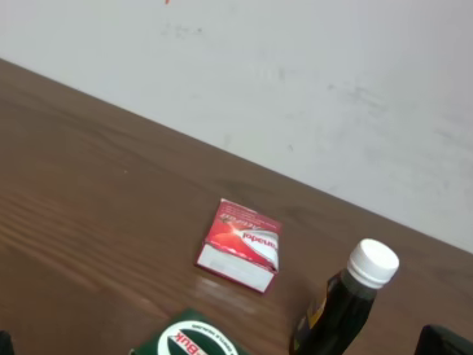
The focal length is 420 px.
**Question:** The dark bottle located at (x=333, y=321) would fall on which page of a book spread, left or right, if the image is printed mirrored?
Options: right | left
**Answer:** left

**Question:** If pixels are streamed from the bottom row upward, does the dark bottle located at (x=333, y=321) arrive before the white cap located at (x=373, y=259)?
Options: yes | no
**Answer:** yes

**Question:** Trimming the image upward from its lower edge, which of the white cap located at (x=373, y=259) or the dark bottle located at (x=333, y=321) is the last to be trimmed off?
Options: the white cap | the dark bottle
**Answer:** the white cap

